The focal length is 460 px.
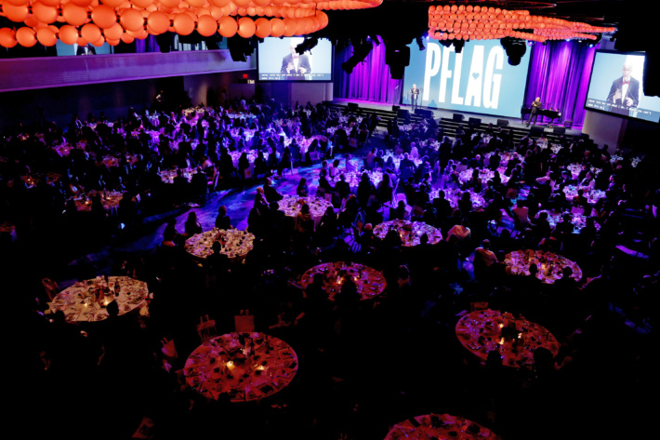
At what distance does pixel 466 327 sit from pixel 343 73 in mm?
23783

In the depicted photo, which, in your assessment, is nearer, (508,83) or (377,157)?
(377,157)

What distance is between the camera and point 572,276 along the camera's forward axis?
717cm

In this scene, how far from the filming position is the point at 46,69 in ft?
46.1

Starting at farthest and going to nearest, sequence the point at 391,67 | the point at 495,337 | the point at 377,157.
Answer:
the point at 377,157 → the point at 391,67 → the point at 495,337

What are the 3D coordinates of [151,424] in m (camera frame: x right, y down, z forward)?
(-1.82, 2.07, 4.59)

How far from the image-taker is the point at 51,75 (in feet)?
46.7

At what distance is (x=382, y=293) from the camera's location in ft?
22.0

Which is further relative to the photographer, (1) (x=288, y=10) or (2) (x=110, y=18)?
(1) (x=288, y=10)

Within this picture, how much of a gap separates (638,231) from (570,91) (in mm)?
13415

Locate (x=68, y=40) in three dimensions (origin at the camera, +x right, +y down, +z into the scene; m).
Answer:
(-1.76, -1.21, 3.10)

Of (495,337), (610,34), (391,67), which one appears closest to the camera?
(495,337)

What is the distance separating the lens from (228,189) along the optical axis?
44.4 feet

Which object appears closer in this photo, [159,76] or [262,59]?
[159,76]

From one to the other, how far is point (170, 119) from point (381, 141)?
8.57 m

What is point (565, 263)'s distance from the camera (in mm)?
7498

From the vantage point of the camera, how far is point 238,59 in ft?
35.7

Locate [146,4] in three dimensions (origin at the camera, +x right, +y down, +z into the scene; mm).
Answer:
(-895, -1051, 2251)

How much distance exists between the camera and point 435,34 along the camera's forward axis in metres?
10.4

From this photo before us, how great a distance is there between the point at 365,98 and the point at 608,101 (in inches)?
539

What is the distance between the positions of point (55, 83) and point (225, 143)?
5485 mm

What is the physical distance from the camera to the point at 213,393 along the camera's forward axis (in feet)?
15.6

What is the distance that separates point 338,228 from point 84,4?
314 inches
